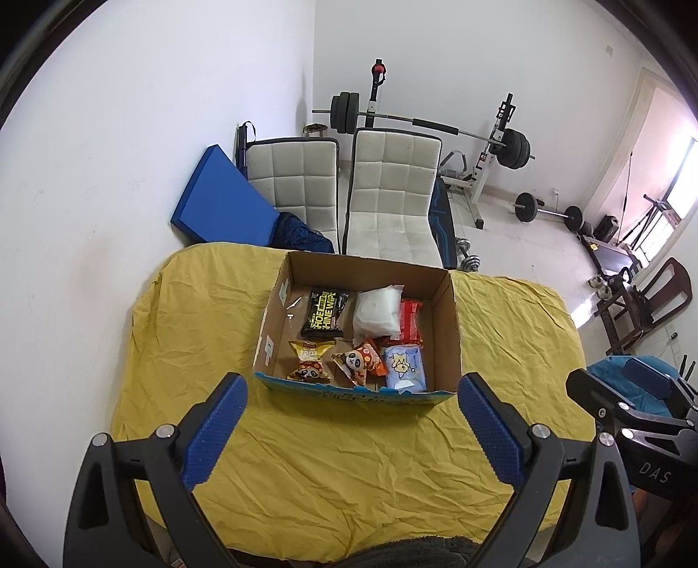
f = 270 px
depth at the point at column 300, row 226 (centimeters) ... 108.3
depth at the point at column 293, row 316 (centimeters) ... 56.8
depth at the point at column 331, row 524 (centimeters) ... 34.9
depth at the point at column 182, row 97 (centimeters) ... 47.4
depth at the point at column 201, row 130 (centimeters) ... 61.8
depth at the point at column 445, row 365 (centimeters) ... 48.3
